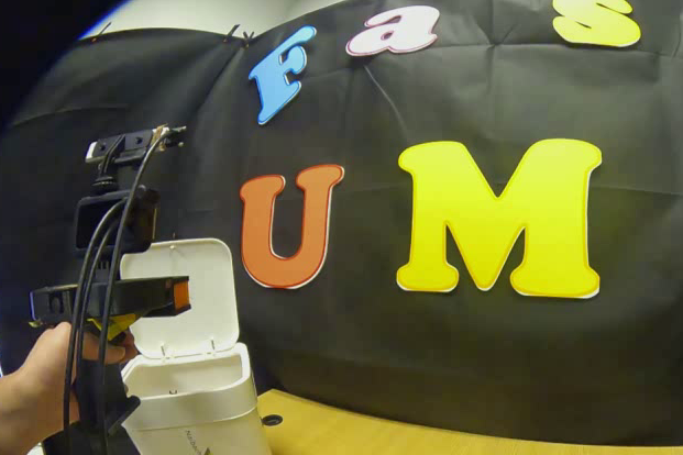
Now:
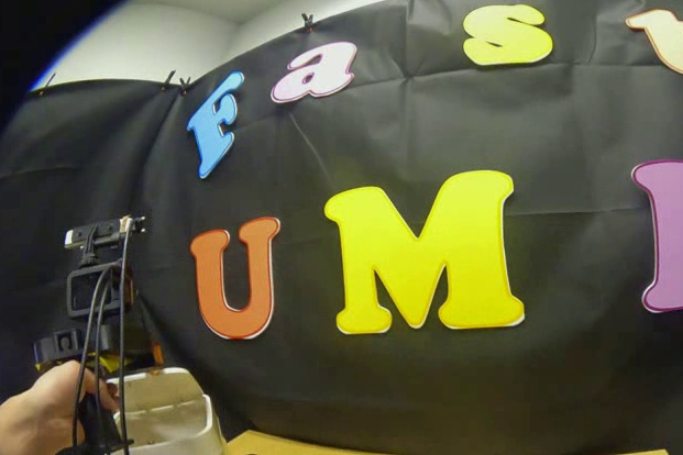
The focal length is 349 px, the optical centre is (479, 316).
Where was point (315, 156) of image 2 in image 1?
[391, 108]
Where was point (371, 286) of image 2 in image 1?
[440, 242]
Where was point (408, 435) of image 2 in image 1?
[452, 407]
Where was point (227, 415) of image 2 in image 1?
[256, 370]
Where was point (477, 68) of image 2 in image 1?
[566, 45]
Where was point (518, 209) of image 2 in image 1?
[603, 181]
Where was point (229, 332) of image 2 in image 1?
[271, 280]
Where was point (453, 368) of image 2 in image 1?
[514, 339]
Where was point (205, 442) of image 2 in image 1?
[234, 396]
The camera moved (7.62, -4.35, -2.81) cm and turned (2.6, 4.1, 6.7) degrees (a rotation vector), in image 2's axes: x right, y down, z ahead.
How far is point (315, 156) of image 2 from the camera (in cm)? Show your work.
In image 1: (391, 108)
Lens distortion: too large to triangulate
Estimated depth: about 62.2 cm
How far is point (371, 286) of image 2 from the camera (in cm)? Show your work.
In image 1: (440, 242)
Lens distortion: too large to triangulate
Estimated depth: about 64.3 cm
